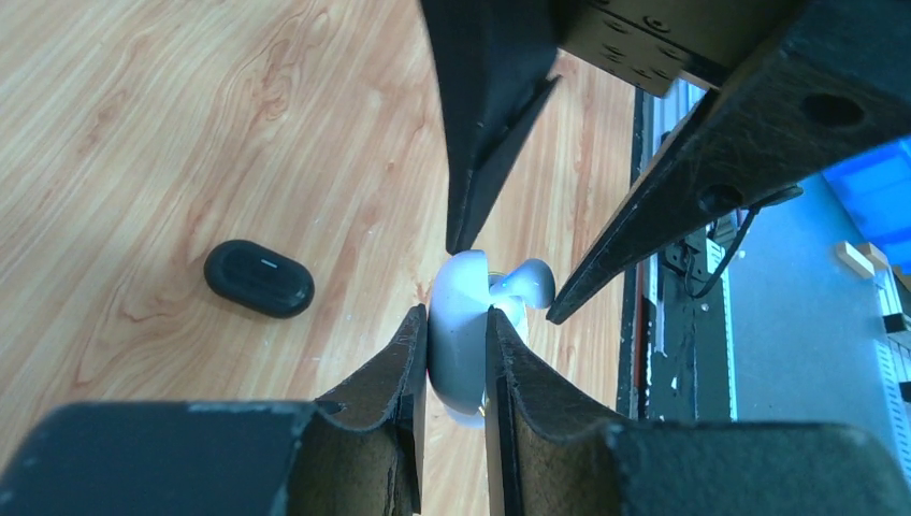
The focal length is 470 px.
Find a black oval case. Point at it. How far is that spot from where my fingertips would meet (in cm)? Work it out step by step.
Where the fingertips would meet: at (459, 317), depth ≈ 14.9 cm
Black oval case: at (257, 278), depth ≈ 28.5 cm
Forward = object depth − fingertip depth = 28.5 − 14.9 = 13.6 cm
Right of the fingertips ≈ -12.6 cm
Down from the fingertips ≈ -0.7 cm
Total distance = √(forward² + right² + down²) = √(13.6² + (-12.6)² + (-0.7)²) = 18.6 cm
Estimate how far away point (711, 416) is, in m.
0.468
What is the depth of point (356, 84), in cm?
39.9
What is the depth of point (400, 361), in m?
0.100
